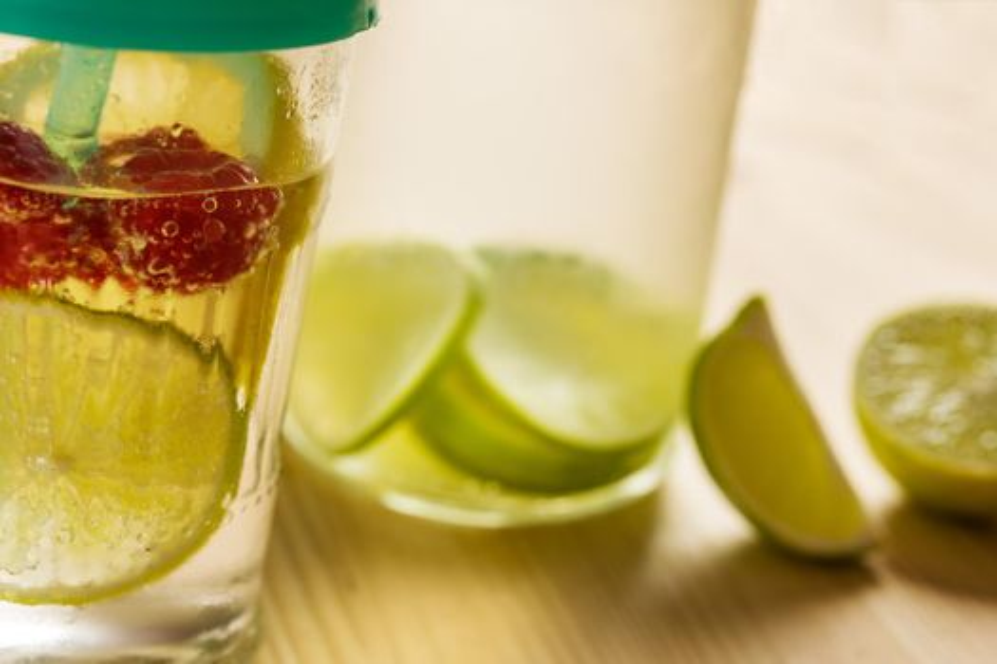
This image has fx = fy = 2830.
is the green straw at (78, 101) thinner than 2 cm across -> Yes
